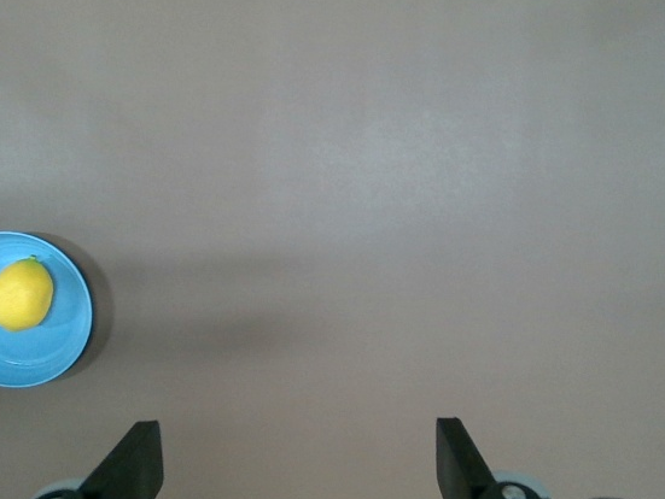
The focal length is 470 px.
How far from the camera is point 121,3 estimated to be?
570 millimetres

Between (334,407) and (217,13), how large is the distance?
0.524 meters

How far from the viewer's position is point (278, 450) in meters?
0.626

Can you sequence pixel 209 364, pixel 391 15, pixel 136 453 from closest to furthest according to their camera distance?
pixel 136 453, pixel 391 15, pixel 209 364

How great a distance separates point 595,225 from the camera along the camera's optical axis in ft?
1.979

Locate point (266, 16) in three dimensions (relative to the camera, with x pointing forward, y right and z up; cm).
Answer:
(57.4, -8.1, 28.6)

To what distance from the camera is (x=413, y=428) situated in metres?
0.625

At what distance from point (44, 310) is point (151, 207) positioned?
0.179m

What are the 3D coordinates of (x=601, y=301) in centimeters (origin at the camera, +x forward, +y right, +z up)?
(61.3, 35.5, -7.0)

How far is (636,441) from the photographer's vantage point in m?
0.632

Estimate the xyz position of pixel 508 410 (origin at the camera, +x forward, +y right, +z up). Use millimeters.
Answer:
(625, 238, -218)

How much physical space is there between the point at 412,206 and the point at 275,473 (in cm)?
40.3

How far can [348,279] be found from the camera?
1.987 ft

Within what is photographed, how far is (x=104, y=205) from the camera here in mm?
593

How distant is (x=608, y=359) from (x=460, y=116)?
14.99 inches

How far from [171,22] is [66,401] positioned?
0.511 m

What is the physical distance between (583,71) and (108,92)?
0.595 meters

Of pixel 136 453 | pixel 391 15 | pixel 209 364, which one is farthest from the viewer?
pixel 209 364

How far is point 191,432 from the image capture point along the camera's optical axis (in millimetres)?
622

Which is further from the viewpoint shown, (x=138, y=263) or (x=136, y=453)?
(x=138, y=263)

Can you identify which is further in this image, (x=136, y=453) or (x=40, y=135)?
(x=40, y=135)

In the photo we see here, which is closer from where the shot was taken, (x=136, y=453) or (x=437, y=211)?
(x=136, y=453)

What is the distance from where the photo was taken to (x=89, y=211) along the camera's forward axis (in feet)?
1.946
